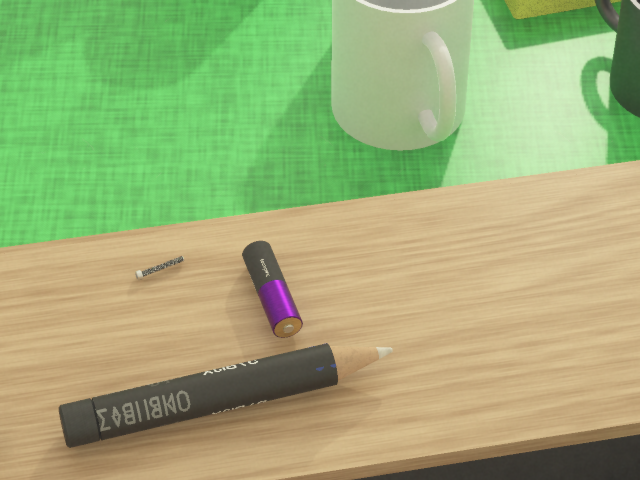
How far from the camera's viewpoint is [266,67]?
119.7 cm

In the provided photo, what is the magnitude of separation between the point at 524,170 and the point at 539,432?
1.216 feet

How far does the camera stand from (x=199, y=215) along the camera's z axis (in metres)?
1.10

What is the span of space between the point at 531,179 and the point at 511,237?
1.64 inches

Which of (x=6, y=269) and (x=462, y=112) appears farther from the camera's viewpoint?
(x=462, y=112)

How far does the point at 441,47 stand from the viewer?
41.88 inches

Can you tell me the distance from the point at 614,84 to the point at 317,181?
0.688 ft

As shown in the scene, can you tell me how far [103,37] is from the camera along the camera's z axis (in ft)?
4.00

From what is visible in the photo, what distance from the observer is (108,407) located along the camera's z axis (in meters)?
0.77

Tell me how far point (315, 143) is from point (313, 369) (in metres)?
0.38

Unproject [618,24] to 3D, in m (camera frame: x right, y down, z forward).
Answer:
(0.191, -0.138, 1.152)

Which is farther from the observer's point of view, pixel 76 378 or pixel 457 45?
pixel 457 45

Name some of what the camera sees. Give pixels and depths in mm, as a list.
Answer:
- mug [400, 69]: 1094 mm
- bolt [158, 268]: 846 mm

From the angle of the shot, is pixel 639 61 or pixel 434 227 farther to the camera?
pixel 639 61

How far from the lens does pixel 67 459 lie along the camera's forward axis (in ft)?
2.54

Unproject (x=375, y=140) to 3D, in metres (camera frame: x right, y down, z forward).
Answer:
(0.035, -0.063, 1.141)

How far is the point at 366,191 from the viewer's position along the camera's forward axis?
1117 mm

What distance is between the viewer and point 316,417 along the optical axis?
789mm
